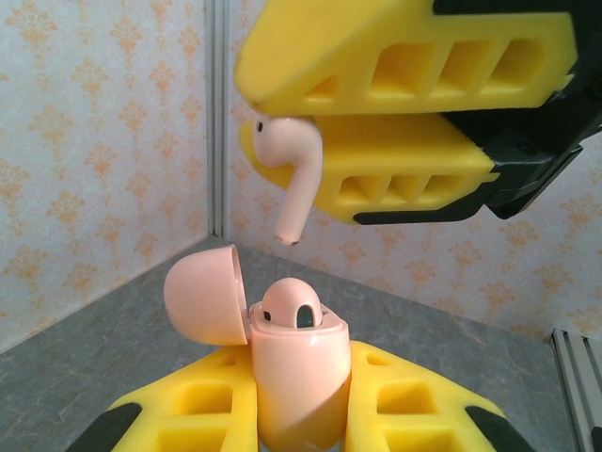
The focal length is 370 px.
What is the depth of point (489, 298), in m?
0.685
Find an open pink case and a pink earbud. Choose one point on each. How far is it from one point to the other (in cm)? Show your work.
Open pink case: pixel (295, 347), depth ~ 6.6 cm
Pink earbud: pixel (292, 160), depth ~ 7.8 cm
Offset across the image ~ 3.6 cm
Depth offset = 7.8 - 6.6 = 1.2 cm
Total distance = sqrt(offset across the image**2 + depth offset**2) = sqrt(3.6**2 + 1.2**2) = 3.8 cm
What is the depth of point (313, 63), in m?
0.064
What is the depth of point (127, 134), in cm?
62.9
